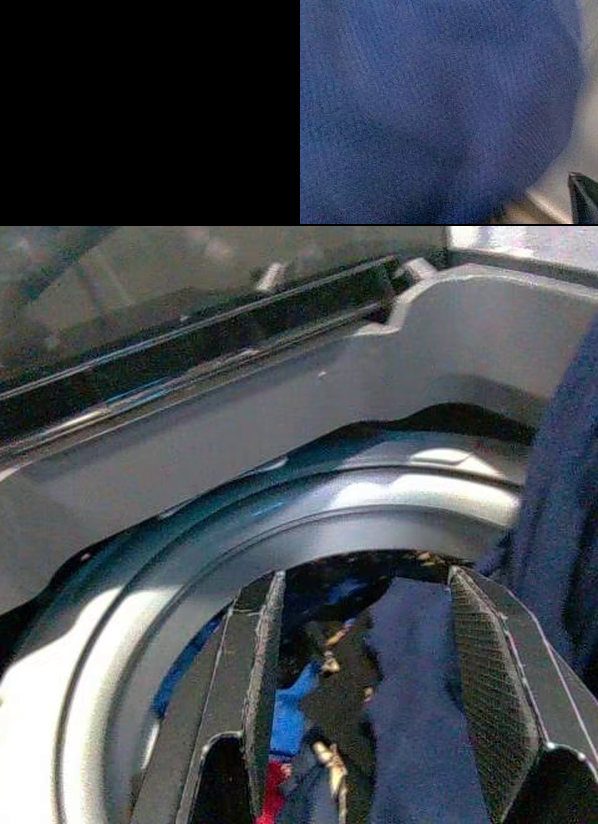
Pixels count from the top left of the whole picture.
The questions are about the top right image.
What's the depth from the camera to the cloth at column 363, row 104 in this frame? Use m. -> 0.080 m
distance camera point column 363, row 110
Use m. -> 0.080 m
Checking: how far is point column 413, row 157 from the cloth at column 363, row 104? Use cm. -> 1.5 cm
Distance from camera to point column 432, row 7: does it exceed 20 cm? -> No
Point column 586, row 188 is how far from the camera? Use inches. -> 3.6 in
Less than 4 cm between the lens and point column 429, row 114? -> No
